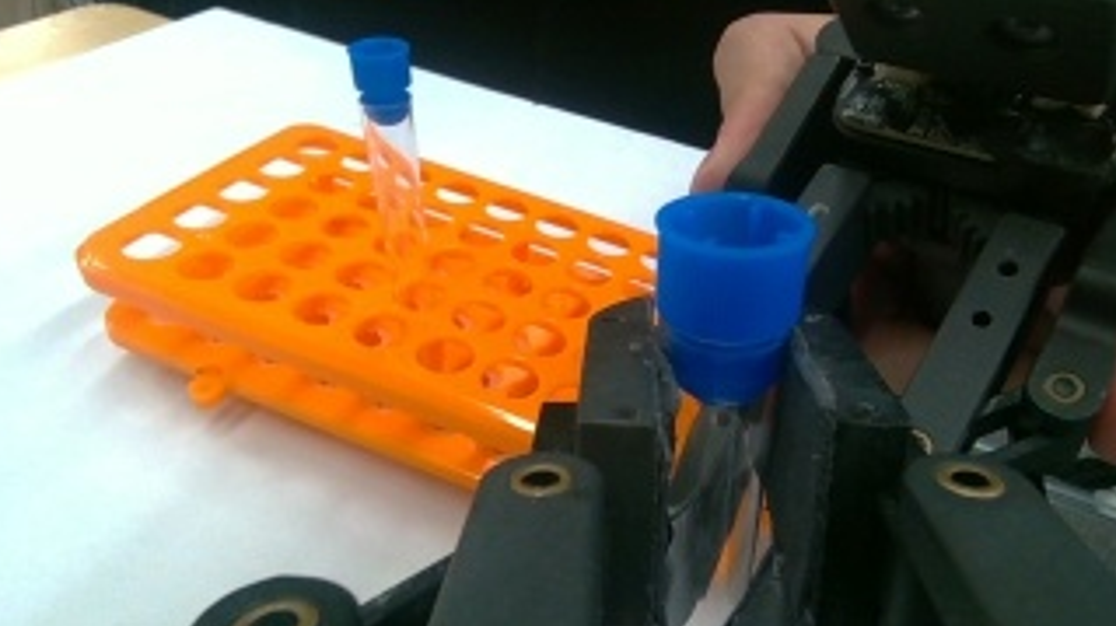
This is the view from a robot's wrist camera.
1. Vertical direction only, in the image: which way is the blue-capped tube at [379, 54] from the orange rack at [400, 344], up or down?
up
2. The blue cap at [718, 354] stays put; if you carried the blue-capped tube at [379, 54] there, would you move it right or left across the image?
right
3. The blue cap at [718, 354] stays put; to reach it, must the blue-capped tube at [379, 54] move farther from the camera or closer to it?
closer
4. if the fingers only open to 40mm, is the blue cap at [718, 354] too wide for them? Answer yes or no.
No.
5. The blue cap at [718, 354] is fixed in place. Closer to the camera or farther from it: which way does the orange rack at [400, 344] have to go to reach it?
closer
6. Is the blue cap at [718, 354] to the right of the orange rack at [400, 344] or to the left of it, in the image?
right
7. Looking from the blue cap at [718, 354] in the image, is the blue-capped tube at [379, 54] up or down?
up
